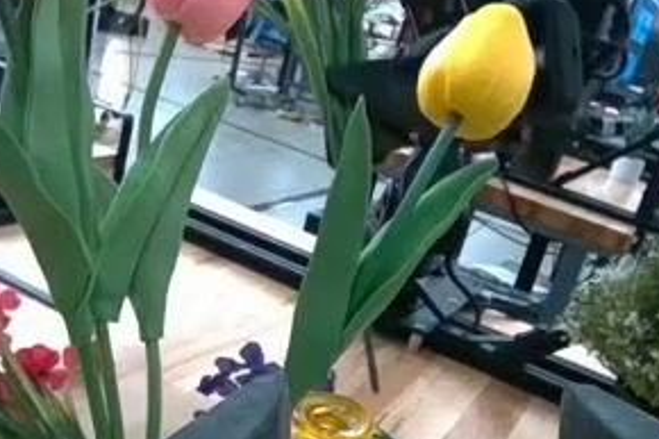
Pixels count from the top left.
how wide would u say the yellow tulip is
3.9 cm

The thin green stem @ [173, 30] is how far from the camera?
24.5 cm

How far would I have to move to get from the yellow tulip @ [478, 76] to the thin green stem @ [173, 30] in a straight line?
10.5 cm

